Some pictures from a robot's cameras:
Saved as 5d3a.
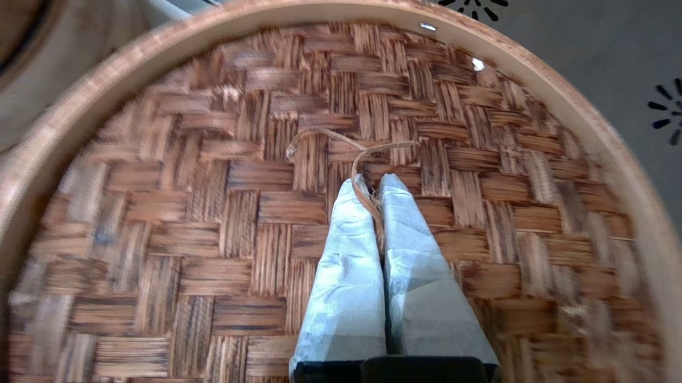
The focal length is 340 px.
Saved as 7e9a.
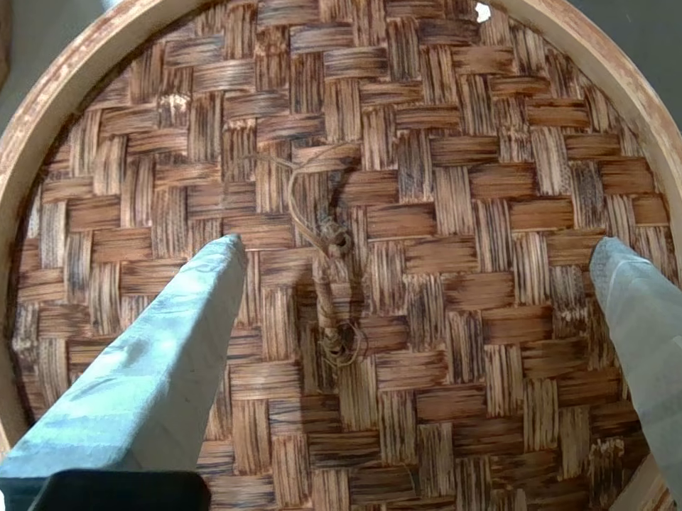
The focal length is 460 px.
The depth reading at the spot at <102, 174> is 18.7 centimeters.
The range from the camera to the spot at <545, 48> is 17.5 centimeters.
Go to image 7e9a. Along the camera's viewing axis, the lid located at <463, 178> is 16.7 centimeters out.
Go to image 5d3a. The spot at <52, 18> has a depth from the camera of 23.6 centimeters.
